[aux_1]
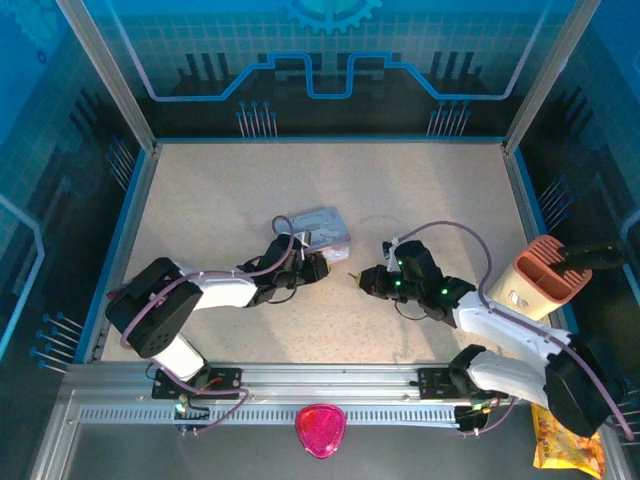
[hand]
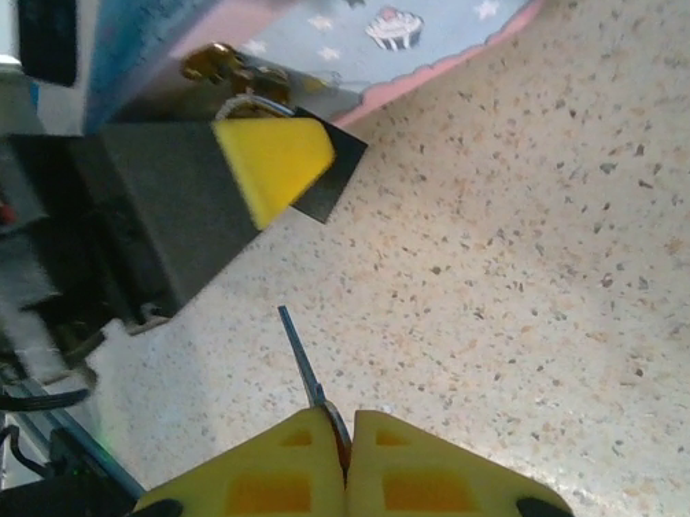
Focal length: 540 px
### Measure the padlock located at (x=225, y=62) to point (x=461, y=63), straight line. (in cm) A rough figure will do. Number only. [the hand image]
9

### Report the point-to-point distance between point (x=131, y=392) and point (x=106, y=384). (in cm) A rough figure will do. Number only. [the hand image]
5

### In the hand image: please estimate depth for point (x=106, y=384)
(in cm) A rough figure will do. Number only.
44

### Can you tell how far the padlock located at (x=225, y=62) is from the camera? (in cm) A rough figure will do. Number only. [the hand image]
17

